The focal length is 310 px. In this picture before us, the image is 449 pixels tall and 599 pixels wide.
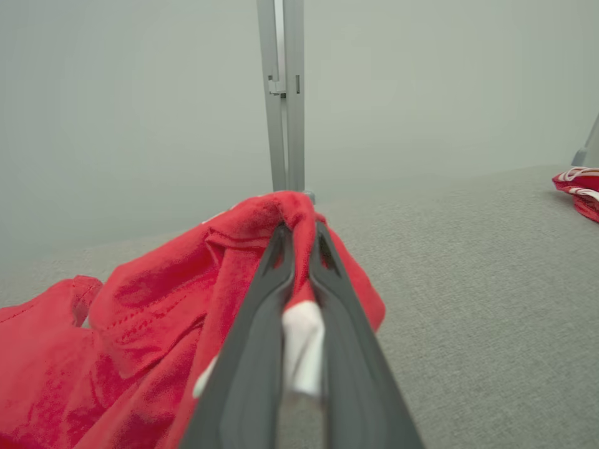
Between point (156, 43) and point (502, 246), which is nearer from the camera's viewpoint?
point (502, 246)

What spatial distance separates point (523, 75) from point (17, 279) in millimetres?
1050

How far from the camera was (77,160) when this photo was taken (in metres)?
0.56

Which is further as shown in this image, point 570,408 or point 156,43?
point 156,43

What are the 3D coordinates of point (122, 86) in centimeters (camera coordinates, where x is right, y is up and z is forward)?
(-31.6, 24.8, 52.0)

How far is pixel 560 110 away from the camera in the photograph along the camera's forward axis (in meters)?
0.82

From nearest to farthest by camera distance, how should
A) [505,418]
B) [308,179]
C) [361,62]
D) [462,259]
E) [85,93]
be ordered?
[505,418] → [462,259] → [85,93] → [361,62] → [308,179]

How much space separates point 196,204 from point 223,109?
0.731ft

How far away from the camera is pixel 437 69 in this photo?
2.169 feet

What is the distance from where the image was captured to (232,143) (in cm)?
63.3

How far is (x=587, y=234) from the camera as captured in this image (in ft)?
1.16

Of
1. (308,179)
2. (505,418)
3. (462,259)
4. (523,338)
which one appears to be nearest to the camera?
(505,418)

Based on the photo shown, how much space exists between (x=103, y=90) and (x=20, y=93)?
134mm

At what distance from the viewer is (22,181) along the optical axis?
0.55 metres

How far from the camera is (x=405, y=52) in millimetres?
621

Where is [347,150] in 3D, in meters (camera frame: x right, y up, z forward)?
(0.113, 0.175, 0.710)

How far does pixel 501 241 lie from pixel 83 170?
0.70 metres

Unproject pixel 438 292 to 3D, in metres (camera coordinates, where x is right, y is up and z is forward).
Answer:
(0.127, -0.061, 0.280)

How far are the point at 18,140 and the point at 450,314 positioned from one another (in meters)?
0.72

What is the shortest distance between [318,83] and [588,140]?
0.92 metres

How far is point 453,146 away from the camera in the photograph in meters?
0.79

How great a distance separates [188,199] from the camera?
67.0cm
